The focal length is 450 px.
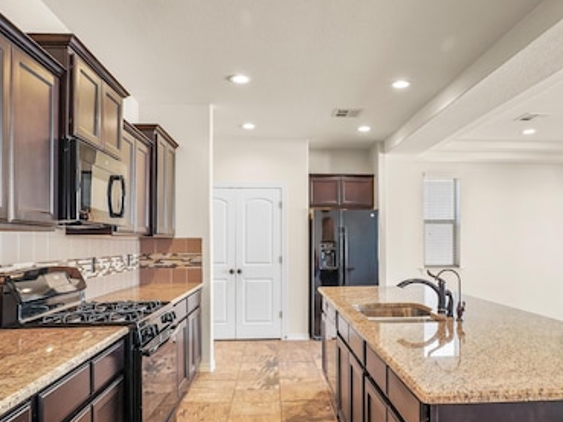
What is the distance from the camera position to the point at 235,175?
19.3ft

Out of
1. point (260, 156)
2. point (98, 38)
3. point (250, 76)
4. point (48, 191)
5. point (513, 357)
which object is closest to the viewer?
point (513, 357)

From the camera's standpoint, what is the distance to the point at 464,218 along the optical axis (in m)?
6.52

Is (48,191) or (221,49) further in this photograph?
(221,49)

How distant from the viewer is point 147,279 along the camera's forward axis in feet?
14.3

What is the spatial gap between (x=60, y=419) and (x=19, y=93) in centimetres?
129

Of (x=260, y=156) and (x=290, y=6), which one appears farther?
(x=260, y=156)

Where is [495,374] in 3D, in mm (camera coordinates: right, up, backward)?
(670, -511, -1320)

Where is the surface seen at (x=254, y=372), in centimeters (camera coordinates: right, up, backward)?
(-26, -159, -428)

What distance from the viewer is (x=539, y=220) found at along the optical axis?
656cm

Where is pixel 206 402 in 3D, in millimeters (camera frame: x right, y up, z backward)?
(-587, -1537, -3484)

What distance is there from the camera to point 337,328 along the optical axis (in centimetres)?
292

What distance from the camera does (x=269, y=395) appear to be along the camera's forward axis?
3.64 m

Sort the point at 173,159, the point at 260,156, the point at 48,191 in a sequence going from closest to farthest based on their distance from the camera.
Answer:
1. the point at 48,191
2. the point at 173,159
3. the point at 260,156

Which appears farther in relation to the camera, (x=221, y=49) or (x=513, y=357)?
(x=221, y=49)

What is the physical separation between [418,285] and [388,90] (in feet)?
6.69

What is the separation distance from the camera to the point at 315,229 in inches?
223

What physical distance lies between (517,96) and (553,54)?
33.8 inches

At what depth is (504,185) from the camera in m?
6.59

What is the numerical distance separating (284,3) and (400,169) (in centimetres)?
435

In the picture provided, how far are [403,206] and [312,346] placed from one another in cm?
252

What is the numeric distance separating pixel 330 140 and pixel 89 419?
4895 mm

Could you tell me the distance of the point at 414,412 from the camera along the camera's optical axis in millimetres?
1348
